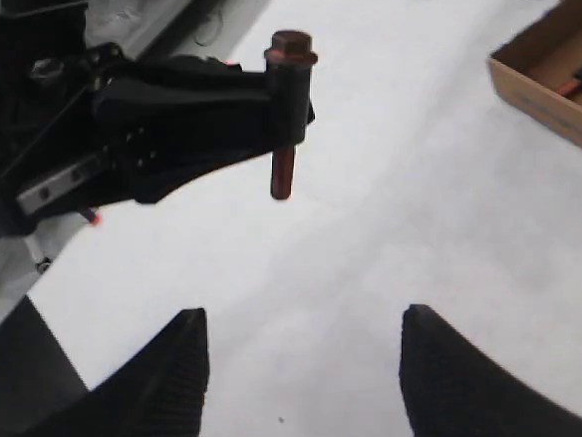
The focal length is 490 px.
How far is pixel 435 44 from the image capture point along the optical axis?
52.0 cm

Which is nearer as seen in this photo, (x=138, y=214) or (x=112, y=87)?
(x=112, y=87)

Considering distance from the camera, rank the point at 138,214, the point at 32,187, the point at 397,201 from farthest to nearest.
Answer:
the point at 138,214
the point at 397,201
the point at 32,187

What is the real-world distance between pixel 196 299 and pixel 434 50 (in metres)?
0.362

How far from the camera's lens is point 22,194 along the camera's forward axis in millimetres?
193

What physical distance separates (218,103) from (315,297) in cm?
28.9

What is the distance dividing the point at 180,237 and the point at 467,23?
1.284 feet

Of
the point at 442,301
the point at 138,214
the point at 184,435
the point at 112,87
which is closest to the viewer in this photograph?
the point at 184,435

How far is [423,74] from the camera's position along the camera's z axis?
507mm

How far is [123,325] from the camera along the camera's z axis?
55.7 centimetres

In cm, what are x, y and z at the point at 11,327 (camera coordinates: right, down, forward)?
(-36.2, 14.1, 65.8)

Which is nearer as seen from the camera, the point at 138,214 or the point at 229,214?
the point at 229,214

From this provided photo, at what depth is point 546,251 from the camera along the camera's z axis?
369 mm

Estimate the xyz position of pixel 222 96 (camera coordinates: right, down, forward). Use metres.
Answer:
(-0.027, -0.047, 0.191)

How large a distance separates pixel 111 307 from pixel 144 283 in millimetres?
49

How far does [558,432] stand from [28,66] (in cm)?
20.2

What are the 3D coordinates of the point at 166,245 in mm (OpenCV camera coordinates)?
(-145, 32, 584)

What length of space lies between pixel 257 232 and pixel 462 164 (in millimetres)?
217

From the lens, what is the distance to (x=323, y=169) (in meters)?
0.516

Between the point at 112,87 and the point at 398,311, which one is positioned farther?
the point at 398,311

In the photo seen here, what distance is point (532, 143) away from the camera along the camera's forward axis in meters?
0.411

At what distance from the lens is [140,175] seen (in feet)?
0.658

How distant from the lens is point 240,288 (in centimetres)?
49.9
